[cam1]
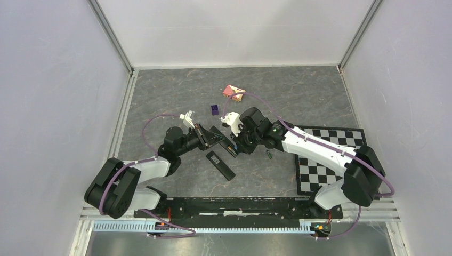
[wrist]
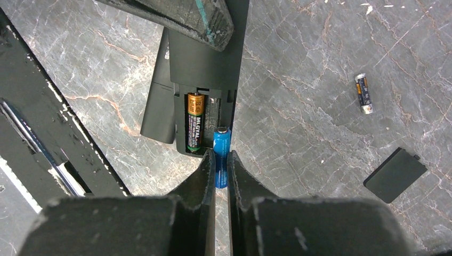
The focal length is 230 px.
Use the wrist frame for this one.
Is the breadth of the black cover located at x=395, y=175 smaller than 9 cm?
Yep.
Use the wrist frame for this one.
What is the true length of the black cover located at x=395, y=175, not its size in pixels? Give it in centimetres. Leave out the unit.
5.7
